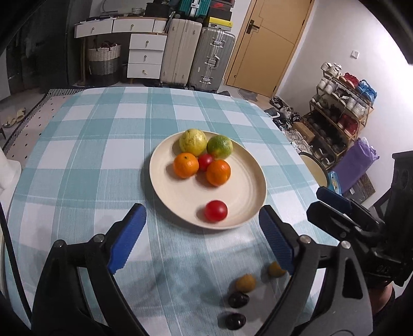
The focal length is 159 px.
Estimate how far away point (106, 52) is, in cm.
120.5
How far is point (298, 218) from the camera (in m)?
0.30
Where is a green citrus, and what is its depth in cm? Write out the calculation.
Location: (220, 147)
Endpoints: (210, 138), (230, 154)
Size in the image = √((230 - 210)² + (154 - 138)²) = 26 px
True size ≈ 5.3 cm
Depth = focal length × true size / size in the image = 159 × 5.3 / 26 = 32.4 cm
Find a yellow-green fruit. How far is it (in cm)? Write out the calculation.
Location: (192, 140)
Endpoints: (179, 138), (206, 145)
Size in the image = √((206 - 179)² + (145 - 138)²) = 28 px
True size ≈ 5.7 cm
Depth = focal length × true size / size in the image = 159 × 5.7 / 28 = 32.4 cm
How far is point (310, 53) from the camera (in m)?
1.68
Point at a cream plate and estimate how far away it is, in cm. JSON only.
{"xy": [240, 196], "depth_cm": 30.2}
